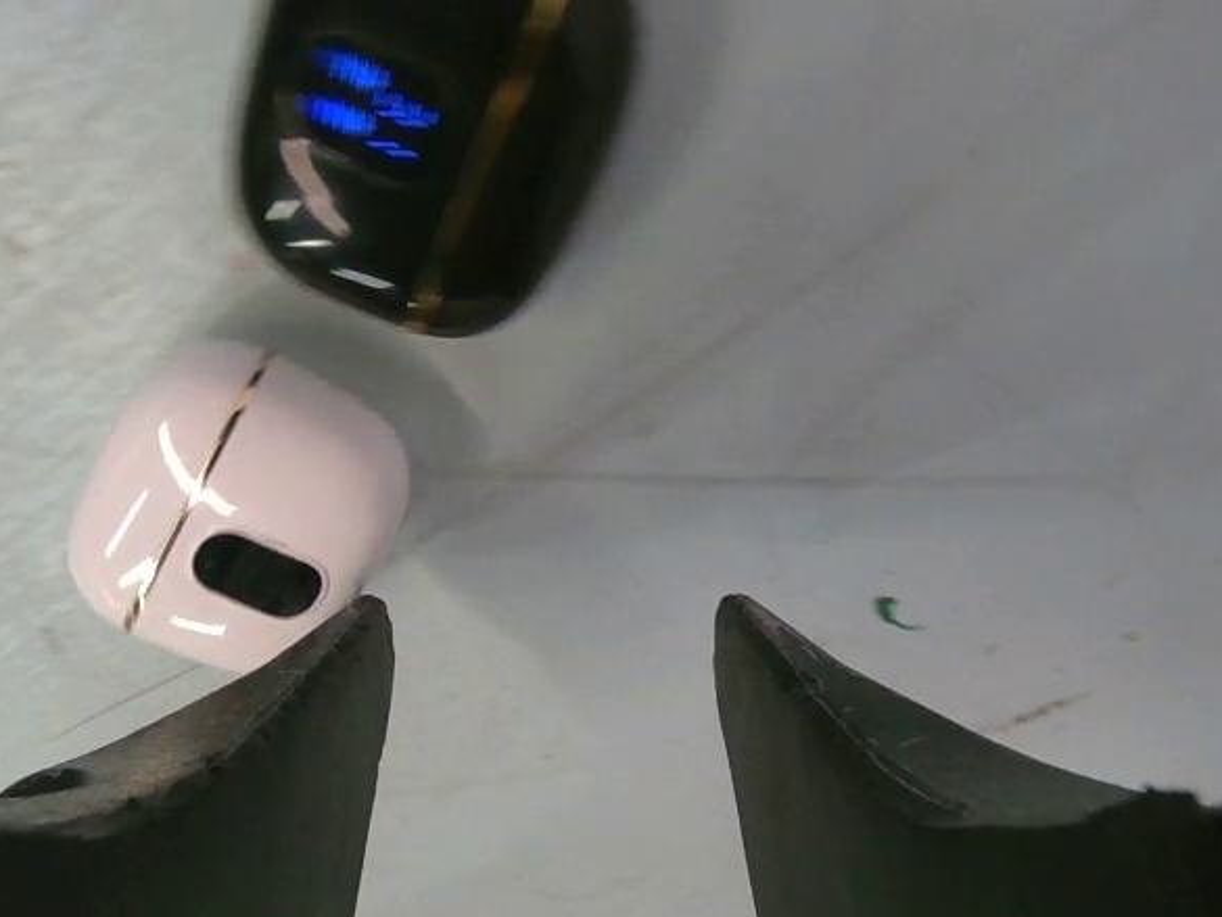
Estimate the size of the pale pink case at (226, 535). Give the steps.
True size: about 4.8 cm
Edges: (165, 646), (316, 376)
Size in pixels = sqrt((316 - 165)^2 + (646 - 376)^2) = 309 px
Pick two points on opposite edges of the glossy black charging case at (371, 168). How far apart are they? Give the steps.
True size: about 4.4 cm
Edges: (239, 168), (598, 168)
Size in pixels = 598 - 239 = 359 px
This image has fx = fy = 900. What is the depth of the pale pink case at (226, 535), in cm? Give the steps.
Distance from the camera = focal length * true size / size in pixels = 900 * 4.8 / 309 = 14.0 cm
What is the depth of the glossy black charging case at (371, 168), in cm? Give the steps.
Distance from the camera = focal length * true size / size in pixels = 900 * 4.4 / 359 = 11.0 cm
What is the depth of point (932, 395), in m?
0.150
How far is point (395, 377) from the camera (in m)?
0.144
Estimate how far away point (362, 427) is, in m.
0.136
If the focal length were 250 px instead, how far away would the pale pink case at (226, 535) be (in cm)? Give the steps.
Distance from the camera = focal length * true size / size in pixels = 250 * 4.8 / 309 = 3.9 cm
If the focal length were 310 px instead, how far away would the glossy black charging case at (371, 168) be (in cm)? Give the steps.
Distance from the camera = focal length * true size / size in pixels = 310 * 4.4 / 359 = 3.8 cm
